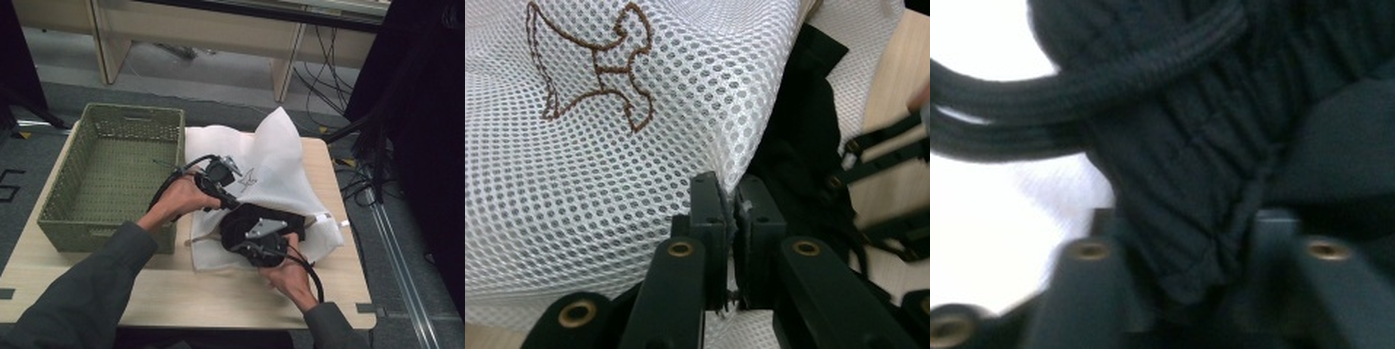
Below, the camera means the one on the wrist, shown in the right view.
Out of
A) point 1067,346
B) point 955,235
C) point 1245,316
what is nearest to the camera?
point 1067,346

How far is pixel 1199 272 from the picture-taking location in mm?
90

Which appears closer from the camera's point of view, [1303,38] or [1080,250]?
[1080,250]

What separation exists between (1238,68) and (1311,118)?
37mm

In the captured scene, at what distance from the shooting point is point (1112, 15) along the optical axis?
0.337 feet

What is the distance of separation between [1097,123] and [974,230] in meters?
0.060

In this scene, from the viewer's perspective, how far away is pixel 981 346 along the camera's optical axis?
0.054 metres

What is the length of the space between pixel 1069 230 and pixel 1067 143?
0.024 meters

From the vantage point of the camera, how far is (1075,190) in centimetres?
11.1

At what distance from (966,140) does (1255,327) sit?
77 mm

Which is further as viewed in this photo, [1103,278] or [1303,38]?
[1303,38]

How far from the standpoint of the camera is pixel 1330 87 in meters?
0.153

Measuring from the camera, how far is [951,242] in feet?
0.401

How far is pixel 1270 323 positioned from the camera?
76 mm

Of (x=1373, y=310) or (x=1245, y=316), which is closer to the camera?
(x=1373, y=310)

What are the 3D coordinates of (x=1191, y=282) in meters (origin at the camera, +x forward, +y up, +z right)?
(0.089, -0.023, 0.006)

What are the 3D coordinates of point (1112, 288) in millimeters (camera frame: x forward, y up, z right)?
(62, -17, -8)

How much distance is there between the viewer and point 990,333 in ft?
0.184

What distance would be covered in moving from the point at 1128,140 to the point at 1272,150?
5.9 centimetres

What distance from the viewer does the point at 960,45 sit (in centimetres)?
12.5

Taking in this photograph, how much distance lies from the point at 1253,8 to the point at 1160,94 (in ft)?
0.137

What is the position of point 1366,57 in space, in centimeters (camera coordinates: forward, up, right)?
(16.2, 4.6, 8.0)

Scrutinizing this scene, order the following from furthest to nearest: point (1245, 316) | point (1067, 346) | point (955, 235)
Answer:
point (955, 235), point (1245, 316), point (1067, 346)
